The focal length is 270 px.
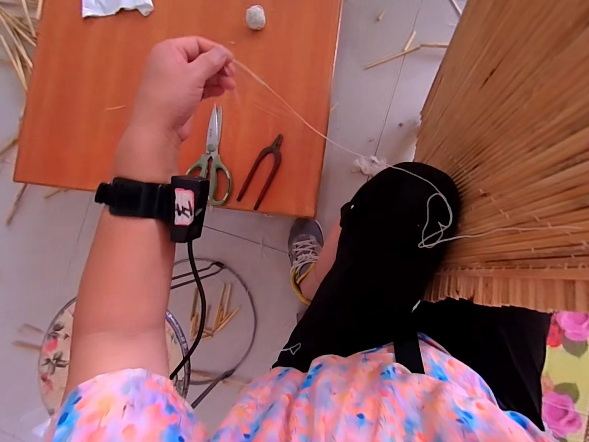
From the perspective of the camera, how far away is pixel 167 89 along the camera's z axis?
0.902ft

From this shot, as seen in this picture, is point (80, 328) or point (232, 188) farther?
point (232, 188)

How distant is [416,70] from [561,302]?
0.733 meters

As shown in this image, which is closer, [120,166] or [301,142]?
[120,166]

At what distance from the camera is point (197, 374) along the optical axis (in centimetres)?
74.8

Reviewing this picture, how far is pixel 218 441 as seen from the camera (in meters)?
0.220

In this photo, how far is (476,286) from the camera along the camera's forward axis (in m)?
0.307

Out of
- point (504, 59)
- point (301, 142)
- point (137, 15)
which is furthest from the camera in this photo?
point (137, 15)

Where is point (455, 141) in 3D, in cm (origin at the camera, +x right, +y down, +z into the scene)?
(24.3, -12.0, 41.2)

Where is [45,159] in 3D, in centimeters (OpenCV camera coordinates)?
(-59.7, -14.8, 65.4)

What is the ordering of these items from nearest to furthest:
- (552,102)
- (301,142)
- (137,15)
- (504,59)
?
(552,102) < (504,59) < (301,142) < (137,15)

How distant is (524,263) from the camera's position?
230 mm

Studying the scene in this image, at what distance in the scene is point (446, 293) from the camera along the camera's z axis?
37.6 centimetres

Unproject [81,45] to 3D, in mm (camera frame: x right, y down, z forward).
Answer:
(-486, -401, 622)

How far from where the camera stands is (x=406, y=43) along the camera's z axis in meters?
0.751

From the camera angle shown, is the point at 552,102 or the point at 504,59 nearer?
the point at 552,102

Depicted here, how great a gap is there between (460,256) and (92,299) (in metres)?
0.404

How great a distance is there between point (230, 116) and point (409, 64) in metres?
0.529

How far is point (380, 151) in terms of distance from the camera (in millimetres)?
745

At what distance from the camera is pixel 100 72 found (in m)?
0.647

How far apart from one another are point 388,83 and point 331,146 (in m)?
0.252

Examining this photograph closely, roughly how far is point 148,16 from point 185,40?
1.496ft

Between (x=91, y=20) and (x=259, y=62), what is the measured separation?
425 mm
